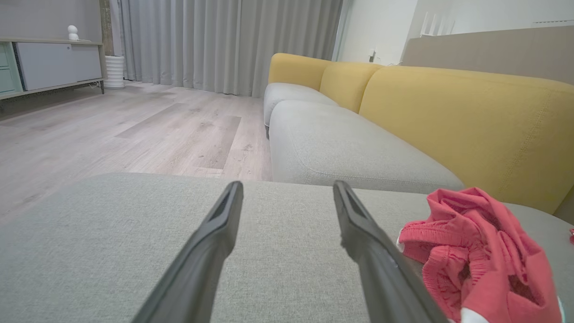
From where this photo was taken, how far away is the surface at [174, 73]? The surface at [174, 73] sits about 335.2 centimetres away.
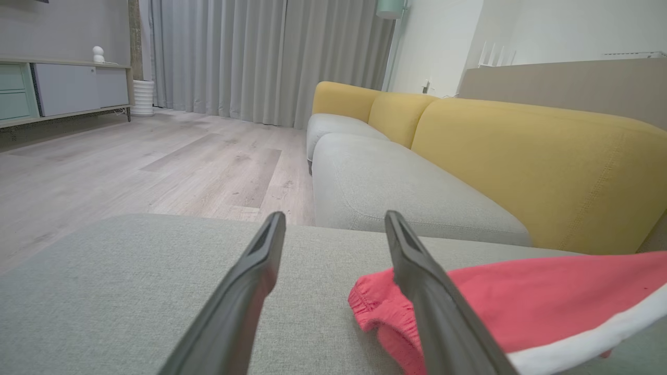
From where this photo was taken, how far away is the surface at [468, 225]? The surface at [468, 225] sits about 65.0 centimetres away.
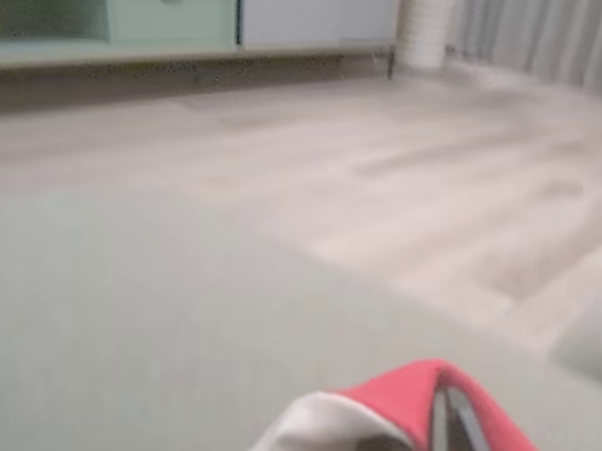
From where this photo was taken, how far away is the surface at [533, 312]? The surface at [533, 312] sits about 121.2 centimetres away.
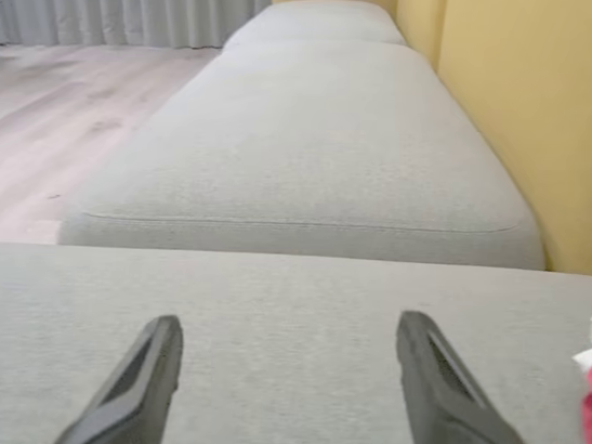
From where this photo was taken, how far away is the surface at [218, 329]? The surface at [218, 329] sits about 32.0 centimetres away.
